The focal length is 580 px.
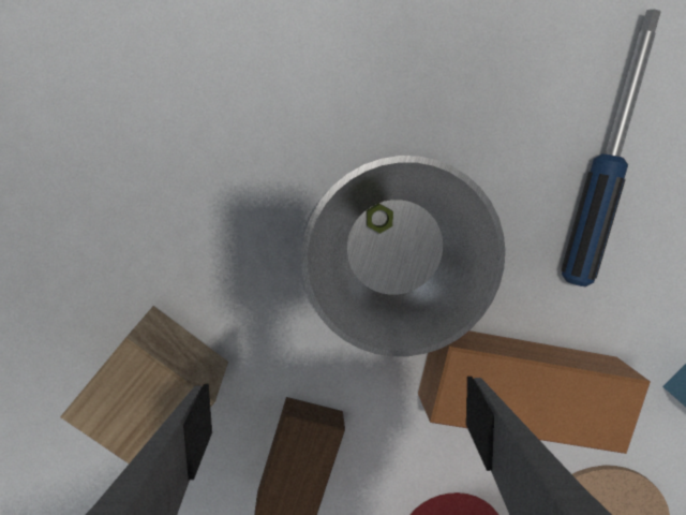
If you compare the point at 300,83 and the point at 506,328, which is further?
the point at 506,328

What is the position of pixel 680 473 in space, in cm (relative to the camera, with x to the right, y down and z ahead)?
(20.1, 12.9, 34.5)

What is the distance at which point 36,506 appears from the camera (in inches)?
12.71

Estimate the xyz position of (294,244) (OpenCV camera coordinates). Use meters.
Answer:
(-0.025, -0.007, 0.300)

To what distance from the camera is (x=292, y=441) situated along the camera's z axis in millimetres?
300

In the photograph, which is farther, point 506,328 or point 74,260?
point 506,328

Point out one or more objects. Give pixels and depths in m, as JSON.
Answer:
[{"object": "nut", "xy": [385, 224], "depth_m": 0.292}, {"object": "screwdriver", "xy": [607, 175], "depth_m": 0.286}, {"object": "bowl", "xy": [405, 263], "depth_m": 0.302}, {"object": "block", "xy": [144, 384], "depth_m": 0.259}]

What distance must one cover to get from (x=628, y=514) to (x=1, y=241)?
380 millimetres

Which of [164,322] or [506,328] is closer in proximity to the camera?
[164,322]

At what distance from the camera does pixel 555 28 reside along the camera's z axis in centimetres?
28.5

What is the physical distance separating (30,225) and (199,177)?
0.289ft

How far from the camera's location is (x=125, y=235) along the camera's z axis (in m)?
0.29

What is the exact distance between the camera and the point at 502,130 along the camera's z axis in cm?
29.4

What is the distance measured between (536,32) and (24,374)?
316 millimetres

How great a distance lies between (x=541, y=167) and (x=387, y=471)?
0.19m

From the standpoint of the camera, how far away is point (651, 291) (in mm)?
319

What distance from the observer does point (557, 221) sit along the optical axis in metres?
0.31

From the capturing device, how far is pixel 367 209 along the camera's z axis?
0.964 feet
